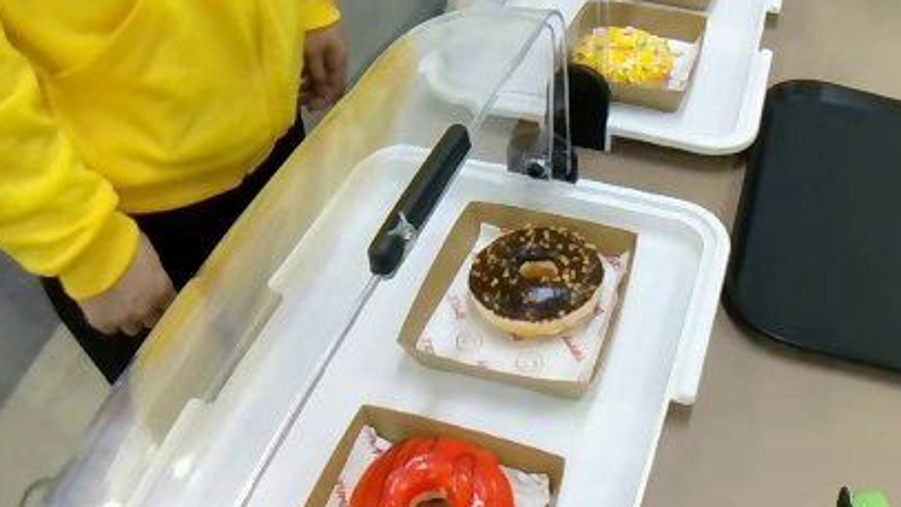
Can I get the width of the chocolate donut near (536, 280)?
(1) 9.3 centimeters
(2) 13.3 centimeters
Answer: 1
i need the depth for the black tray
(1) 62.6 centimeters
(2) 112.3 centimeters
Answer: 1
